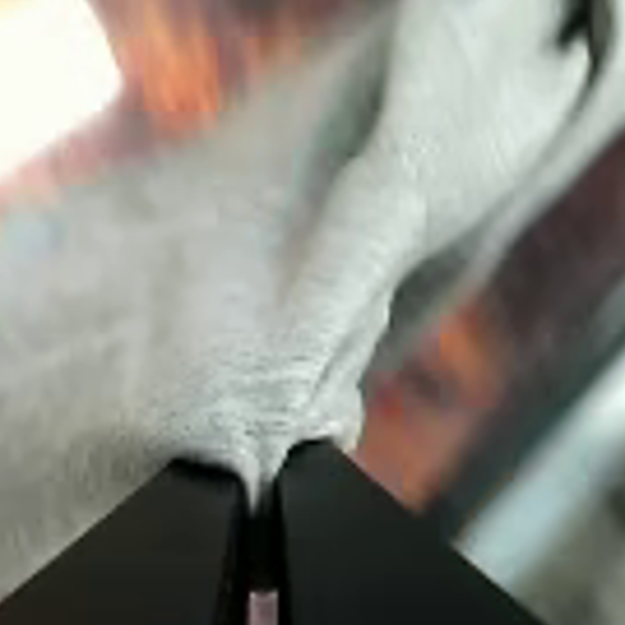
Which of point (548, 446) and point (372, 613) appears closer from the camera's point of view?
point (372, 613)

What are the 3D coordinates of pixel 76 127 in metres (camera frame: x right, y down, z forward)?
(-0.124, -0.097, 0.576)

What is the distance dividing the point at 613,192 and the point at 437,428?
23.2cm

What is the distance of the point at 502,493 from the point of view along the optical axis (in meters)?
0.68

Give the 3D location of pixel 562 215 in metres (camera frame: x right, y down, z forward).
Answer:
(0.169, -0.066, 0.762)

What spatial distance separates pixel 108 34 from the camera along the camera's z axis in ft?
1.95

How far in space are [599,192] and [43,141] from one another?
1.319ft

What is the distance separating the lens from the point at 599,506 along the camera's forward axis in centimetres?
71.9

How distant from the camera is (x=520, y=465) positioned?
698mm

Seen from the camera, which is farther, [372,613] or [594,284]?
[594,284]

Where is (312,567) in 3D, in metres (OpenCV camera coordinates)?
(0.000, 0.028, 0.125)

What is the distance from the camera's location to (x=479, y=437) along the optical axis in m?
0.70

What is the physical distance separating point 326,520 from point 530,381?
61.2 centimetres

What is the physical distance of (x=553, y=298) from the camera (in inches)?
29.44

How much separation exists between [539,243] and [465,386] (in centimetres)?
11.8

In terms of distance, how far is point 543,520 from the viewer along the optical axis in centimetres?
69.3

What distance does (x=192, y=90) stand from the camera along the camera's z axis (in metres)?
0.62

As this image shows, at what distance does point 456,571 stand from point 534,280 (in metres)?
0.64

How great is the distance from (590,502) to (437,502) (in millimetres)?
108

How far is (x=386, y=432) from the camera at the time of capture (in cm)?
66.4
